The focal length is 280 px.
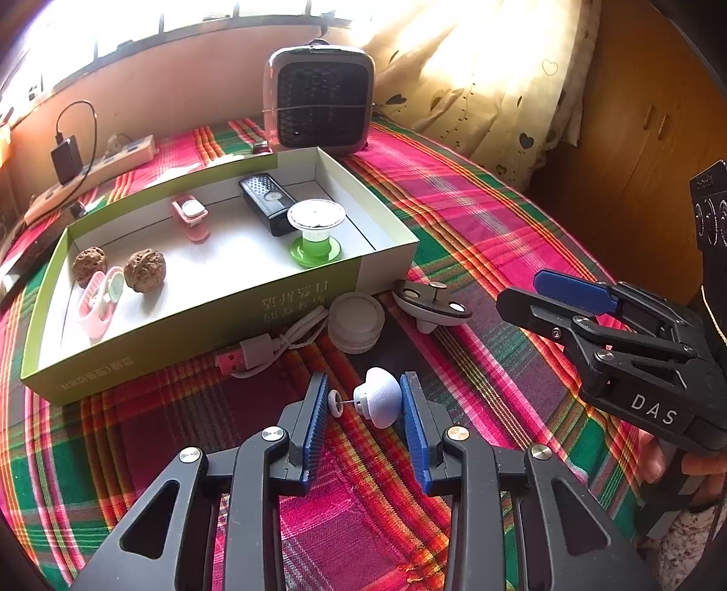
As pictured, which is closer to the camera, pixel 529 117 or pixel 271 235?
pixel 271 235

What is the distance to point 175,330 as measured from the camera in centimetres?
10.1

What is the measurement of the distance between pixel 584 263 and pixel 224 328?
13.58 inches

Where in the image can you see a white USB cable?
(273, 346)

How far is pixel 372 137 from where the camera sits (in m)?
0.361

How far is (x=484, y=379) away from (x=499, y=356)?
0.83 inches

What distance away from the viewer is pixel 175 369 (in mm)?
117

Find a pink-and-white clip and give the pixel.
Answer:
(100,300)

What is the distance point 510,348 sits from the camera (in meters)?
0.156

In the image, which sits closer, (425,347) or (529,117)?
(425,347)

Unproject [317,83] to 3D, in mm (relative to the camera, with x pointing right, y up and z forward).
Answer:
(-45, 223, 208)

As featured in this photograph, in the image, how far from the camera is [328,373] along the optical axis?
0.132 metres

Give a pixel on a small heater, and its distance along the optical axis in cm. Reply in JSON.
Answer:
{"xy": [321, 105], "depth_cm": 22.6}

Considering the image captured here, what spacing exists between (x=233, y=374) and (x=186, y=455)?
58 mm

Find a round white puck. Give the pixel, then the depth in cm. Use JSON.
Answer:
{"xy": [357, 321], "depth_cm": 13.4}

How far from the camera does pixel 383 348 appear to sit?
0.145m

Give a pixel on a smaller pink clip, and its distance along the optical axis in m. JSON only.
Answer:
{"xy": [193, 218], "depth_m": 0.160}

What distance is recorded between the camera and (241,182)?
18.7cm

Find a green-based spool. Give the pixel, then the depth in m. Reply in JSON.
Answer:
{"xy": [316, 232], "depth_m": 0.153}

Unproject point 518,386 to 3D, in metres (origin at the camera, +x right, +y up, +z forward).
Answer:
(0.090, -0.045, 0.140)

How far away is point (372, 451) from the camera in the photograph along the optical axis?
11.1 cm

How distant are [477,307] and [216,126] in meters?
0.497

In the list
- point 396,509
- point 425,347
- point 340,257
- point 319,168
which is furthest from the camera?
point 319,168
